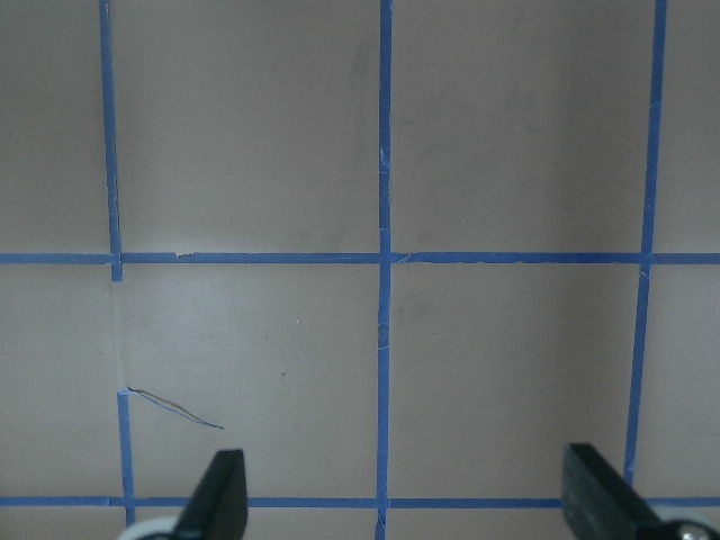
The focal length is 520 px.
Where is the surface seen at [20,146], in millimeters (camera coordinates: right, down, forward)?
(-309, -107, 462)

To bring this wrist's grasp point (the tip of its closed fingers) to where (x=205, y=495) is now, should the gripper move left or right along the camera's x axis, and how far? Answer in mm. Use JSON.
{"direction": "left", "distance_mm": 48}

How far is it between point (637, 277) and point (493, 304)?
0.134 metres

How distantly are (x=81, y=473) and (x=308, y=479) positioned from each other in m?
0.220

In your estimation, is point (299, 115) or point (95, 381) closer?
point (299, 115)

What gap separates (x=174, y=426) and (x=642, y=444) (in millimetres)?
449

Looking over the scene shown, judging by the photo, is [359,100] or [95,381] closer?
[359,100]

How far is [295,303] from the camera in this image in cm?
48.0

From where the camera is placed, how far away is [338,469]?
502 mm

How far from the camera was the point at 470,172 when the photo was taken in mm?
465

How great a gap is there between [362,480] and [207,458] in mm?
151

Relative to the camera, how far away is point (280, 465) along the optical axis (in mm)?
501

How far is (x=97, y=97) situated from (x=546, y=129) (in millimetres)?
397

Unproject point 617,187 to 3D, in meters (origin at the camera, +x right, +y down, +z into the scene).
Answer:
(0.225, -0.071, 0.467)

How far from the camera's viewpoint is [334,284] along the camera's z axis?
478mm

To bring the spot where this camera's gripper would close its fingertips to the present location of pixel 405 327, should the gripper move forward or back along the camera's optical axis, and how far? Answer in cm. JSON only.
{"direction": "forward", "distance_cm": 32.4}

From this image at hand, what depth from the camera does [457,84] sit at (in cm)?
45.5

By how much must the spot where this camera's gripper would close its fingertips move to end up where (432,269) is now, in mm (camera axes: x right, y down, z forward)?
(50, -57, 317)

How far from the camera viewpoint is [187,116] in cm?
45.8

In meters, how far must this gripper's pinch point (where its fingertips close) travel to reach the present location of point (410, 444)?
0.358

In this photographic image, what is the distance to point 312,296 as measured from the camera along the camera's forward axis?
480 millimetres

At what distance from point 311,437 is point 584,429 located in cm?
26.1

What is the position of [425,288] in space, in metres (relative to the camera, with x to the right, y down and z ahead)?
(0.054, 0.020, 0.479)

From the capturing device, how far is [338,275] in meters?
0.477
